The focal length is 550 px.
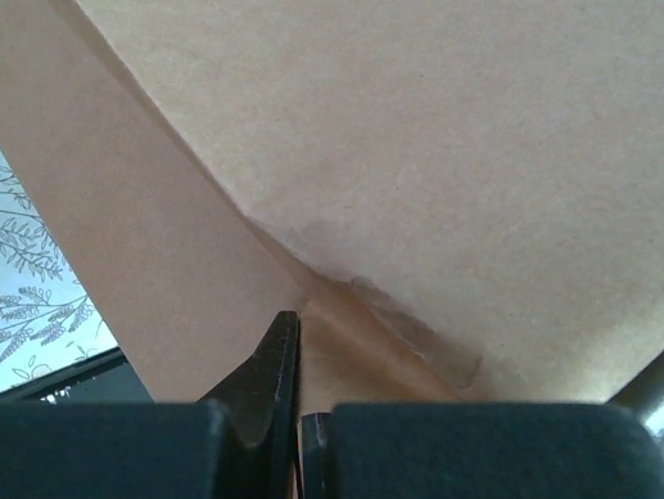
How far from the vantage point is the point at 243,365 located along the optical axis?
0.10 metres

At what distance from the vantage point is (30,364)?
301mm

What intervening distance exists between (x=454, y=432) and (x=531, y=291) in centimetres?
8.1

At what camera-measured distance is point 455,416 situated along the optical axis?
35 millimetres

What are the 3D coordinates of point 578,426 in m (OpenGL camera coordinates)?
(0.015, -0.011, -0.035)

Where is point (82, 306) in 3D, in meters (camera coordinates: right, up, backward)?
(-0.147, -0.034, -0.318)

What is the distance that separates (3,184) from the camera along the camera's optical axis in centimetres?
28.5

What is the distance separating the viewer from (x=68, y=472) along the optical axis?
0.101 ft

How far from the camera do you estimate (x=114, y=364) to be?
1.089ft

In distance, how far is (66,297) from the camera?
0.31 metres

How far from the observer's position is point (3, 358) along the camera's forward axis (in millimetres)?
292

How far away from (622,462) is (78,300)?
0.33 meters

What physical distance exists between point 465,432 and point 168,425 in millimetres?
18

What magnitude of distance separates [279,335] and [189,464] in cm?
8.8

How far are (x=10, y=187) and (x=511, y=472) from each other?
31.8cm

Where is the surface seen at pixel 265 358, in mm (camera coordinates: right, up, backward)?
(-13, -21, -105)

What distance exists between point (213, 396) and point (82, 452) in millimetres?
57

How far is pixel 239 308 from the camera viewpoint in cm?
14.3
